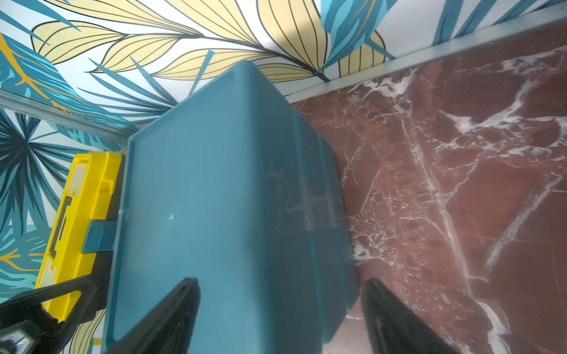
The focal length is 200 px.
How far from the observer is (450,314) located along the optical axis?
22.8 cm

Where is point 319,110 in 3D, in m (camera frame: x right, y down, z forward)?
(0.075, -0.110, 0.370)

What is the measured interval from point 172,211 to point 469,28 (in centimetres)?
44.0

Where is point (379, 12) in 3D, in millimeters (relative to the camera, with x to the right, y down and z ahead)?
(137, -204, 269)

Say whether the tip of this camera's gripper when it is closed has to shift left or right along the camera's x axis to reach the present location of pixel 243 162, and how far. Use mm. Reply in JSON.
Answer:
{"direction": "left", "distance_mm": 24}

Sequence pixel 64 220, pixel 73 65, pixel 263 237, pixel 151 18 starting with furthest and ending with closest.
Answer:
1. pixel 64 220
2. pixel 73 65
3. pixel 151 18
4. pixel 263 237

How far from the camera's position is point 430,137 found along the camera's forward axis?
0.271 meters

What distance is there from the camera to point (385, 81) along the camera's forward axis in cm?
31.6

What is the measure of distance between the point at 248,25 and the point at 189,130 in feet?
0.689

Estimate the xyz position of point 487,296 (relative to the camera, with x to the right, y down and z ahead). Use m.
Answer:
(0.227, 0.124, 0.216)

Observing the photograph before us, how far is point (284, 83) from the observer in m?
0.407

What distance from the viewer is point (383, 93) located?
0.315 m

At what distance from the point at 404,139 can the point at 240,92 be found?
0.252m

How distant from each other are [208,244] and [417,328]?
0.393 ft

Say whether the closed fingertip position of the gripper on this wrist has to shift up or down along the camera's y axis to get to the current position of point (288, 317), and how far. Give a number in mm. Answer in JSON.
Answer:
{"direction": "down", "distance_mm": 31}

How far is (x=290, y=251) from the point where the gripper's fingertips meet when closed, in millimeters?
44

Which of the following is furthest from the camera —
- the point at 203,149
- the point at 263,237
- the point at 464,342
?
the point at 464,342

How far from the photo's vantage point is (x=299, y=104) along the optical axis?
0.396m

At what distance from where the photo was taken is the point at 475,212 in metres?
0.234

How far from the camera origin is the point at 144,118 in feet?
1.867

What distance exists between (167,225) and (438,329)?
31.4cm

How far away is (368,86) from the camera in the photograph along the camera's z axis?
329 mm

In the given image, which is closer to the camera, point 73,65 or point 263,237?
point 263,237

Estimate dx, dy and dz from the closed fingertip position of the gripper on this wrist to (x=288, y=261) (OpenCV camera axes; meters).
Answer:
(0.006, 0.004, 0.040)

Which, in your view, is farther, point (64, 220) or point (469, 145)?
point (64, 220)

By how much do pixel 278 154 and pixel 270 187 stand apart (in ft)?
0.106
